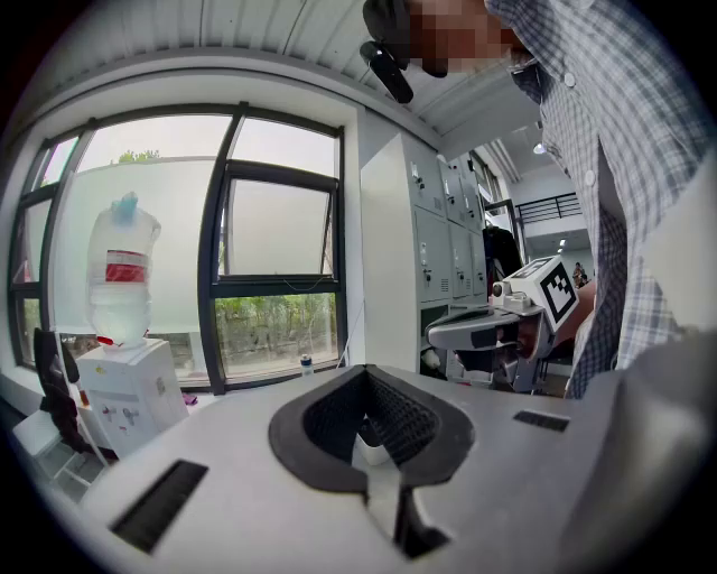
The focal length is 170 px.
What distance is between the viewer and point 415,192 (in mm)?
711

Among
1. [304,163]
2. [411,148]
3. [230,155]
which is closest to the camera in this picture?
[411,148]

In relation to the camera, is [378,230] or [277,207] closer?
[378,230]

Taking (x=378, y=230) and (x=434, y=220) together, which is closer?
(x=434, y=220)

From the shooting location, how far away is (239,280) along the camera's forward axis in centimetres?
89.9

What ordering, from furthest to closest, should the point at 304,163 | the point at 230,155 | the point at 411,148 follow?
the point at 304,163, the point at 230,155, the point at 411,148

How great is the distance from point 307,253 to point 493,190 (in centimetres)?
572.3

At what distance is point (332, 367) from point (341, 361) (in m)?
0.08

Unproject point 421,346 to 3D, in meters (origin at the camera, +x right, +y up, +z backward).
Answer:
(0.288, -0.291, -0.752)

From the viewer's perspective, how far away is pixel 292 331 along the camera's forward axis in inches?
45.79

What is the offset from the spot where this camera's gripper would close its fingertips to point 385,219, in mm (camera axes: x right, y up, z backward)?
(120, 401, -727)

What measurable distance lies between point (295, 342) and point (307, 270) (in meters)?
0.55

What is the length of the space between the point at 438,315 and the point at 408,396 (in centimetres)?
79.5

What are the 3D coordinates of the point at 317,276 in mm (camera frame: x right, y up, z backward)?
(-309, 68, -1172)

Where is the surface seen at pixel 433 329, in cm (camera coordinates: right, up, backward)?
(8.6, -5.2, -19.0)

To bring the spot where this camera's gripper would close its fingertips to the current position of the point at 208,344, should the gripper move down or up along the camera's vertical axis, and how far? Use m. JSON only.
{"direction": "down", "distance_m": 0.291}

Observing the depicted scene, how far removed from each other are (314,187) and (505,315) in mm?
1440

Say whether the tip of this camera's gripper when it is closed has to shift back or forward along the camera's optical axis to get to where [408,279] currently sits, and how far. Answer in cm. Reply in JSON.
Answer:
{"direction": "forward", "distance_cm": 60.5}

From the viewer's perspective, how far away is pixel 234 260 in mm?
992

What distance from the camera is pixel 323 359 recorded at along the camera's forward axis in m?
1.28

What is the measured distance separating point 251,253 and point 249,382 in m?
0.87

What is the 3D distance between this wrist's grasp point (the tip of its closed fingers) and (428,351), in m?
0.82

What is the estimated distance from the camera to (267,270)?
1095mm

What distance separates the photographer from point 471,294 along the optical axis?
949 millimetres

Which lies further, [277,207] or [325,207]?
[325,207]

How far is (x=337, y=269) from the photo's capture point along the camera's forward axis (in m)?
1.25

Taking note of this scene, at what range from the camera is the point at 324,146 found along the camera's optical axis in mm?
1276
